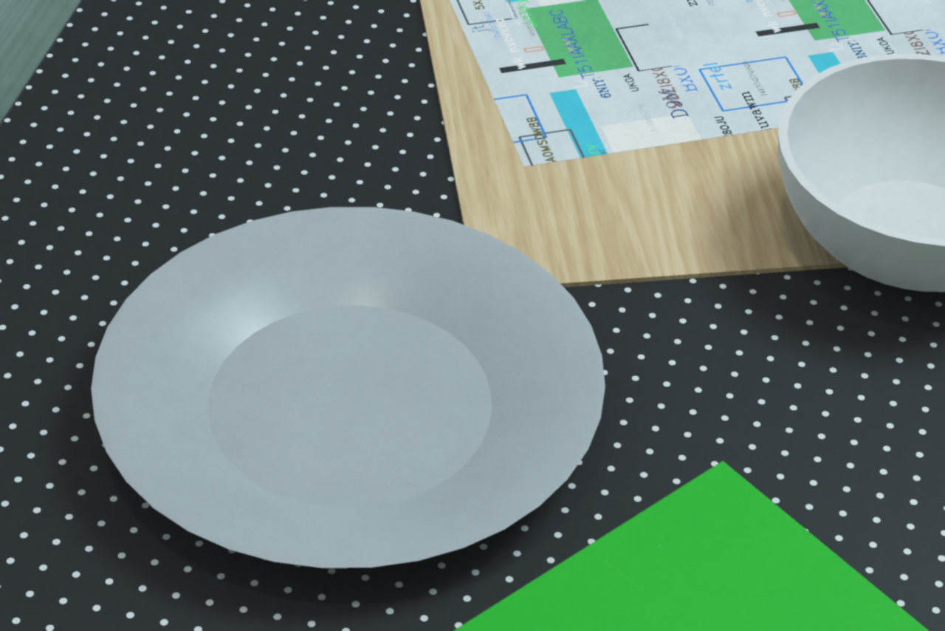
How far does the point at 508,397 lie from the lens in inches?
27.01

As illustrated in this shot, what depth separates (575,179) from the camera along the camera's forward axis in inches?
30.59

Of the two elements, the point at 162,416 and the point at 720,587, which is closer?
the point at 720,587

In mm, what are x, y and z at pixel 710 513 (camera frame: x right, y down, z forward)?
(70, 58, 636)

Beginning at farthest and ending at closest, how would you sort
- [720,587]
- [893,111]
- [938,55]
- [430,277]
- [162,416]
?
[938,55] → [893,111] → [430,277] → [162,416] → [720,587]

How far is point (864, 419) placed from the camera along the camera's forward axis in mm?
695

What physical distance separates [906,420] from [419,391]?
15.6 centimetres

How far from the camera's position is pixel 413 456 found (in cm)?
67.0

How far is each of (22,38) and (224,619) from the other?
2.204ft

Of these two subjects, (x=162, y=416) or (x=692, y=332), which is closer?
(x=162, y=416)

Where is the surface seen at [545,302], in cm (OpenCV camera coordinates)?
(2.4, -0.4, 70.6)

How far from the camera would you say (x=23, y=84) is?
1242 millimetres

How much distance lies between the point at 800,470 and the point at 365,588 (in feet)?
0.470

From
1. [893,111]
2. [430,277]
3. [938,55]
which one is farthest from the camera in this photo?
[938,55]

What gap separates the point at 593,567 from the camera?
620mm

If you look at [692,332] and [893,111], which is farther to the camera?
[893,111]

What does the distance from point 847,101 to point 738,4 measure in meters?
0.108

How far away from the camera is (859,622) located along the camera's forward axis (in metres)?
0.608

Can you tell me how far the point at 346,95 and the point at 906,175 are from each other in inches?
8.21

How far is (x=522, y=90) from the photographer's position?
81.4 cm

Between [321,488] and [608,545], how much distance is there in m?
0.093

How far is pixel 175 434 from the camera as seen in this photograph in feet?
2.186

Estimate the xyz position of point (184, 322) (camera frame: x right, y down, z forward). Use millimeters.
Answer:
(-93, 2, 701)
